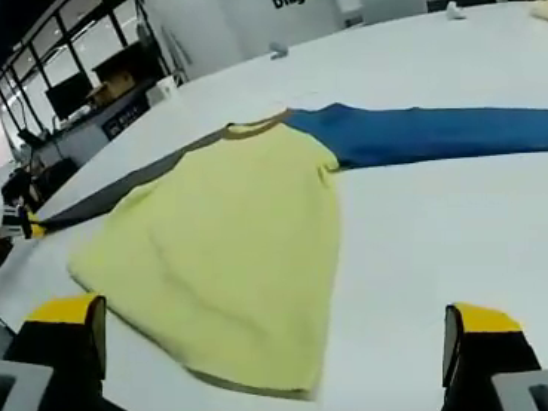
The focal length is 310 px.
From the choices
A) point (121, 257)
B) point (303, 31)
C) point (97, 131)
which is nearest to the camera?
point (121, 257)

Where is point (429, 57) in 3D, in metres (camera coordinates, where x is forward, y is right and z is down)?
(0.525, 0.320, -0.288)

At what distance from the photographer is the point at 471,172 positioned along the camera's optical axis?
0.26m

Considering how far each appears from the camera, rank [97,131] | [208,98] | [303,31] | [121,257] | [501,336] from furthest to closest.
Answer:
[303,31] > [97,131] > [208,98] > [121,257] > [501,336]

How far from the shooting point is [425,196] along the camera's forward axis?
264mm

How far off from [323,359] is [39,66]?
5.86 metres

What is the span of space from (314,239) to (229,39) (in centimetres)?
268.2

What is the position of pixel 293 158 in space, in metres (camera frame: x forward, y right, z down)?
(0.400, 0.025, -0.061)

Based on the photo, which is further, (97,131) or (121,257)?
(97,131)

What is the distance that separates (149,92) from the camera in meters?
2.52

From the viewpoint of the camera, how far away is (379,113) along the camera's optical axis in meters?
0.41

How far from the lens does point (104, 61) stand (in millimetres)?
3194

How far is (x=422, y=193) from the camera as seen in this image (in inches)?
10.57

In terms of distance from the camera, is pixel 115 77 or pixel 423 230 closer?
pixel 423 230

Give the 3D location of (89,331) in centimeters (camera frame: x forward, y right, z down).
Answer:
(8.1, -5.7, 4.2)

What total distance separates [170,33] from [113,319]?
9.493ft

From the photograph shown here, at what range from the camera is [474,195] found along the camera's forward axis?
0.779 ft

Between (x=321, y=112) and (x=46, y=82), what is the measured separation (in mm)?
5570

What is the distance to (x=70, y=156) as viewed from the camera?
2.39 metres

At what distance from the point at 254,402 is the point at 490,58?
2.025 ft

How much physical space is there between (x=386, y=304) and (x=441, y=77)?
1.356 feet

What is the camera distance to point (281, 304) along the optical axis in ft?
0.76

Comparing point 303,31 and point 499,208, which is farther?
point 303,31
